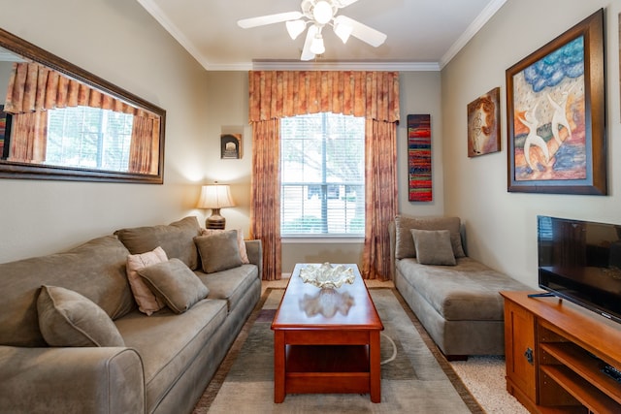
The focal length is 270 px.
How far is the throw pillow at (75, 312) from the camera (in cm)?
113.1
